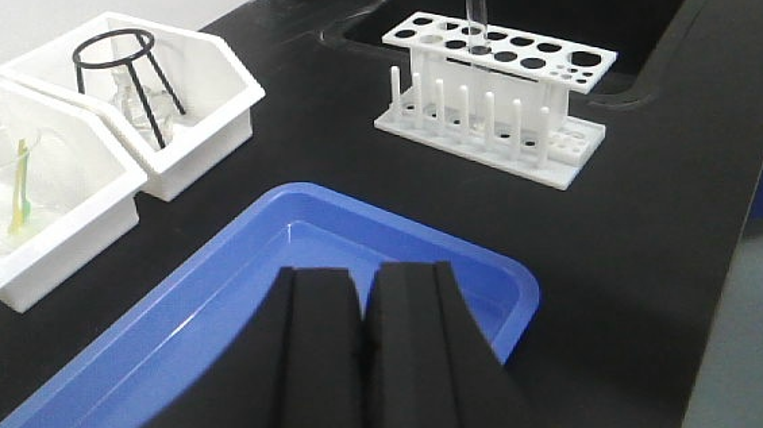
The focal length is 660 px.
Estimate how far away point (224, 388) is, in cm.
8.5
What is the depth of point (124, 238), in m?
0.624
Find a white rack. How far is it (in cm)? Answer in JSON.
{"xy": [490, 108], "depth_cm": 63.0}
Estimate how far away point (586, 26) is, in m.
1.167
